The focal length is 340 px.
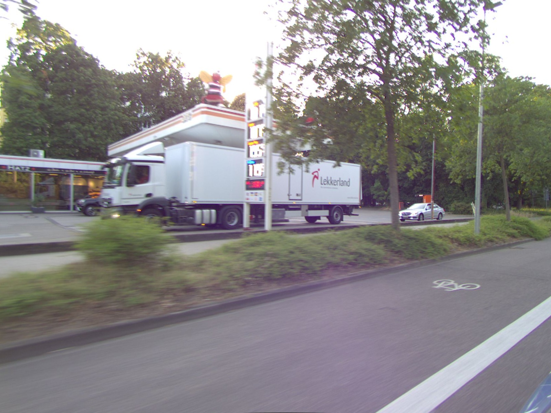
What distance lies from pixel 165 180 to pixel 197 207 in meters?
2.30

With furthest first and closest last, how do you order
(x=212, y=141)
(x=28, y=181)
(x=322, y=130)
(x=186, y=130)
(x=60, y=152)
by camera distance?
(x=60, y=152) > (x=28, y=181) > (x=212, y=141) > (x=186, y=130) > (x=322, y=130)

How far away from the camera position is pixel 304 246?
709 centimetres

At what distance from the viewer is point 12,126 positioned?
126 feet

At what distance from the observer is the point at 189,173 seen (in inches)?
572

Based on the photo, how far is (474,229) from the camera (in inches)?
529

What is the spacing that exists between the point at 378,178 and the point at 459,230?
4156 cm

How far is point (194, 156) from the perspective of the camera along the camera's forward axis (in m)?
14.6

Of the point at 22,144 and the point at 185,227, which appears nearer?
the point at 185,227

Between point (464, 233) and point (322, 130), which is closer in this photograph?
point (322, 130)

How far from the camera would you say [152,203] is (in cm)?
1430

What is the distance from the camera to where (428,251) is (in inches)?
352

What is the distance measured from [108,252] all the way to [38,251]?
4.48 m

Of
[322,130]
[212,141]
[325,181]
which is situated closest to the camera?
[322,130]

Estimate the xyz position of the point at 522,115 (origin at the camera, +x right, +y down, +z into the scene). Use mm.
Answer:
(10791, -3811, 14499)

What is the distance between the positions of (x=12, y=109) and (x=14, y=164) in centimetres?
1526

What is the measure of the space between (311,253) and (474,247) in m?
6.84

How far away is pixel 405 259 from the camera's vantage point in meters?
8.24

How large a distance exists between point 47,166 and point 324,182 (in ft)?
72.1

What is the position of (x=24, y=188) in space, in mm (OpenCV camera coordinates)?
(-18892, -1319, 26506)

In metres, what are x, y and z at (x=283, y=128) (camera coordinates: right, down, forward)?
(0.24, -2.13, 9.68)

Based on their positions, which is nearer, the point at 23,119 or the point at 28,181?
the point at 28,181

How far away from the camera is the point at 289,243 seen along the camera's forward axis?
707 cm
